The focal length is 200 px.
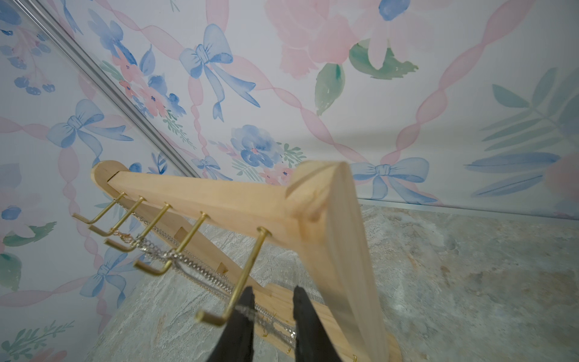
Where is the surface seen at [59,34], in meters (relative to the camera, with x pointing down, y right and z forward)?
(-0.345, -0.546, 0.509)

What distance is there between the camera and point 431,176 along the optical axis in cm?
37.1

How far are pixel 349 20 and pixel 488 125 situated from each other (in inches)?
9.16

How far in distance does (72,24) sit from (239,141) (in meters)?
0.469

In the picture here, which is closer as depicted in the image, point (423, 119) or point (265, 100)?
point (423, 119)

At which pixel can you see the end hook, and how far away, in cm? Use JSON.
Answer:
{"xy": [248, 268], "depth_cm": 7.9}

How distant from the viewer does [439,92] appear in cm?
27.3

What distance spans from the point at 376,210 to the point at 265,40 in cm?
37.7

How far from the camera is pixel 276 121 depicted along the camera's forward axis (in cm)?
43.7

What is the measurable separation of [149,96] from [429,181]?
708mm

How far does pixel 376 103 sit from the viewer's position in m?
0.320

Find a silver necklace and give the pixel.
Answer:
(269, 315)

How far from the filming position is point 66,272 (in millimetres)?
553

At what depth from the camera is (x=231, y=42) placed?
353 mm

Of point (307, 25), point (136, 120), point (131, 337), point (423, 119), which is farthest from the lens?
point (136, 120)

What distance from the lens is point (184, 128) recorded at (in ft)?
2.009

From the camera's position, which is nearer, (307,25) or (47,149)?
(307,25)

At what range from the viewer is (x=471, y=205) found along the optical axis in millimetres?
379

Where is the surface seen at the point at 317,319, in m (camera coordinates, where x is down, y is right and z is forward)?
(0.046, 0.014, 0.072)

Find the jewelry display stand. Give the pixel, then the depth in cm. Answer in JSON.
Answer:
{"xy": [219, 198], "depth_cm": 9.1}
